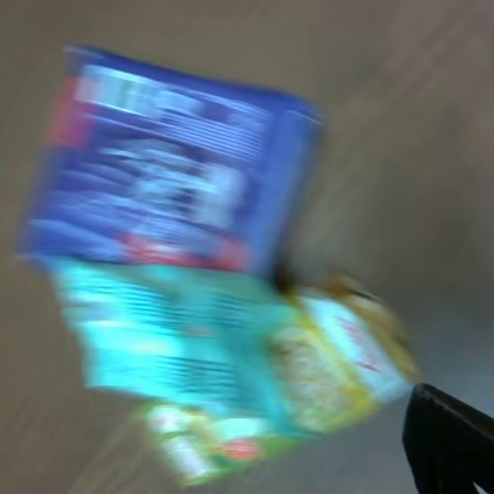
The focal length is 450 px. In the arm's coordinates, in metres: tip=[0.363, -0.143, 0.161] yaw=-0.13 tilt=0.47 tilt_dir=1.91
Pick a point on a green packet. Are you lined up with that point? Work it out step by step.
Green packet: at (173, 323)
Where the gripper would land: (245, 312)
Gap right in the image ≈ -0.032 m
Gap up in the image ≈ -0.004 m
Image right, in the arm's axes = (cos(yaw), sin(yaw)) = (cos(-0.13), sin(-0.13)) = (0.992, -0.130)
Image up, in the arm's axes = (-sin(yaw), cos(yaw)) = (0.130, 0.992)
Move = gap right · image right + gap up · image up = -0.032 · (0.992, -0.130) + (-0.004) · (0.130, 0.992) = (-0.032, 0.000) m
New position = tip + move = (0.363, -0.143) + (-0.032, 0.000) = (0.331, -0.143) m
Length of the move = √((-0.032)² + 0.000²) = 0.032 m
Lined up (within 0.02 m)? 0.032 ≥ 0.02, so no
